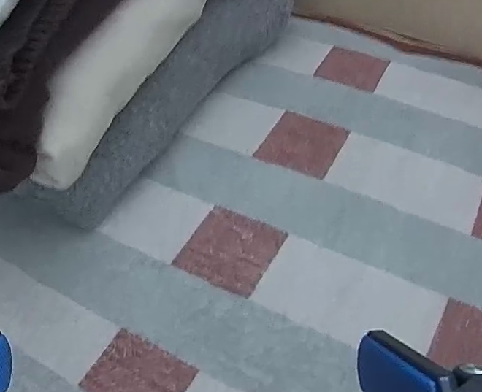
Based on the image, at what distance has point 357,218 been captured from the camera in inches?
17.72

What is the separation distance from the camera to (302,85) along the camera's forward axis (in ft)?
1.868

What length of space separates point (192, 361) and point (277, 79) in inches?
12.88

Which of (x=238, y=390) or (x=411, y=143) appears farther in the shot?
(x=411, y=143)

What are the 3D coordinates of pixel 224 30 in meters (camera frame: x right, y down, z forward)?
(-0.014, -0.166, 0.527)

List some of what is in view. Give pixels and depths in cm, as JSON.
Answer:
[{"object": "checked rug", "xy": [318, 225], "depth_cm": 44.7}]

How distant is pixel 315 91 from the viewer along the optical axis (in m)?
0.563

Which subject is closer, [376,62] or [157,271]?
[157,271]

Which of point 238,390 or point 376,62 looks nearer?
point 238,390

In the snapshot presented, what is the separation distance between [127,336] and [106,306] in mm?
33

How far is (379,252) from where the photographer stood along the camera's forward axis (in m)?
0.427

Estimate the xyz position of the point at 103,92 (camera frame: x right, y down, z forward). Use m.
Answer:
(-0.104, -0.081, 0.404)

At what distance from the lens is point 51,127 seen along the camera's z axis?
379 millimetres

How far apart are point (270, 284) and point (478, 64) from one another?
375 mm

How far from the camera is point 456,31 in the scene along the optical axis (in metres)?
0.560

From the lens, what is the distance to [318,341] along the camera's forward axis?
37.9cm

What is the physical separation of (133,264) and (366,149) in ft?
0.789

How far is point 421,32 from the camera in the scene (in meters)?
0.587
